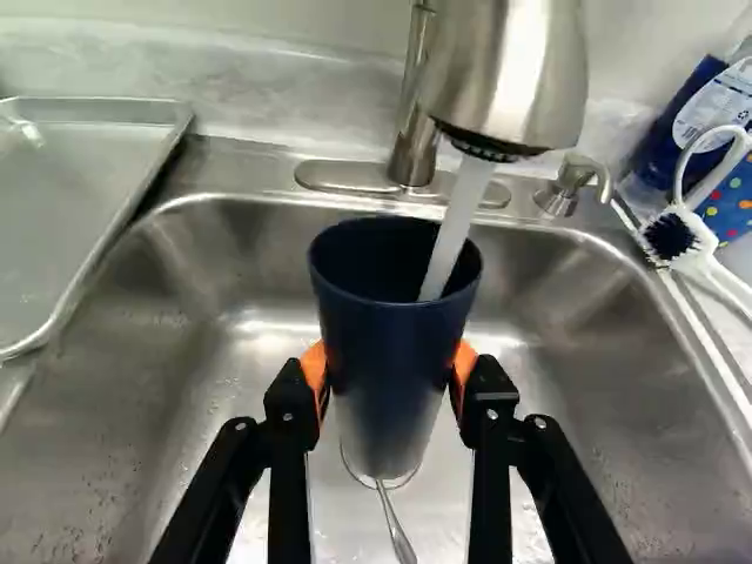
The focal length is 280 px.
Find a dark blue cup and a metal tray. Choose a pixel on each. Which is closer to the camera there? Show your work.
Dark blue cup: pixel (390, 343), depth ≈ 10.9 cm
Metal tray: pixel (82, 159), depth ≈ 28.6 cm
Compare the depths: 10.9 < 28.6
Closer to the camera: dark blue cup
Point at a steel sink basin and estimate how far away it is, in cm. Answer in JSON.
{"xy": [194, 310], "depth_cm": 33.2}
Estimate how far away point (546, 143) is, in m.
0.078
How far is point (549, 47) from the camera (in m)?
0.072
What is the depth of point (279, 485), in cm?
9.6
